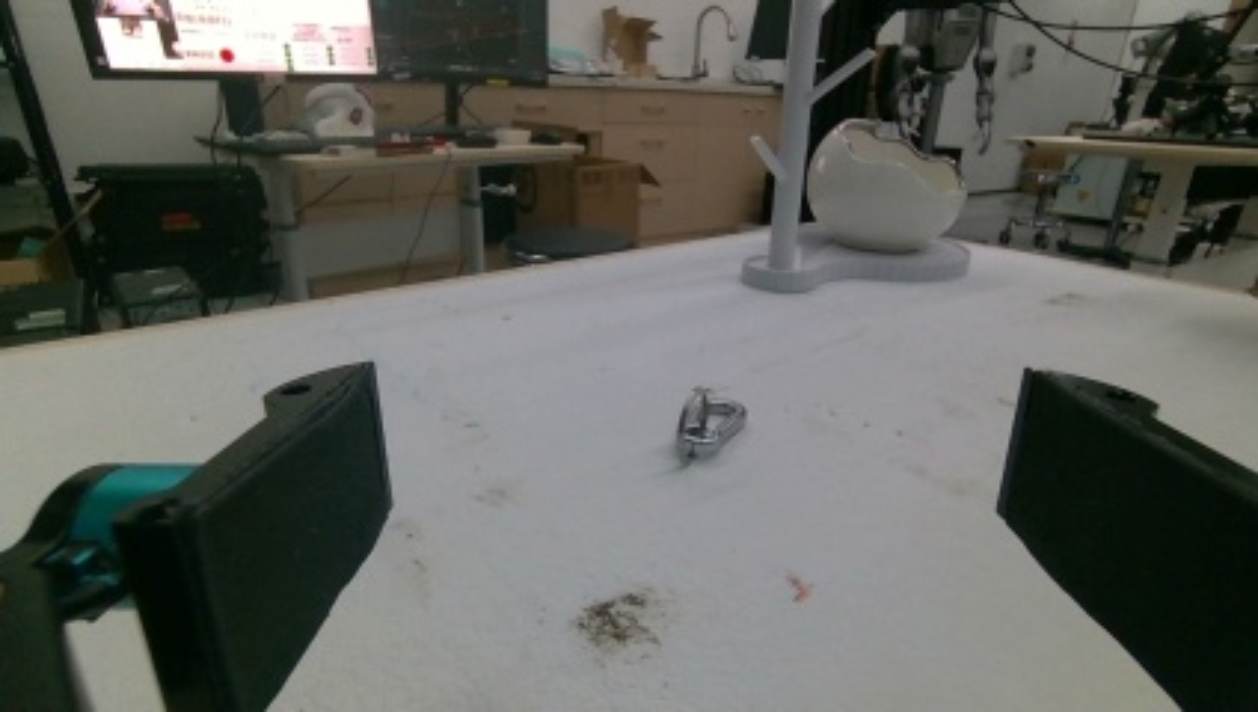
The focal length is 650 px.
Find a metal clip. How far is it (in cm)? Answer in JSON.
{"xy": [701, 437], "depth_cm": 26.9}
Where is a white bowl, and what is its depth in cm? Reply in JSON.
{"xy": [885, 188], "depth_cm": 52.5}
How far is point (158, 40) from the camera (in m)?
1.336
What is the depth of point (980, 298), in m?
0.491
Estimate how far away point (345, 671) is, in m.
0.158
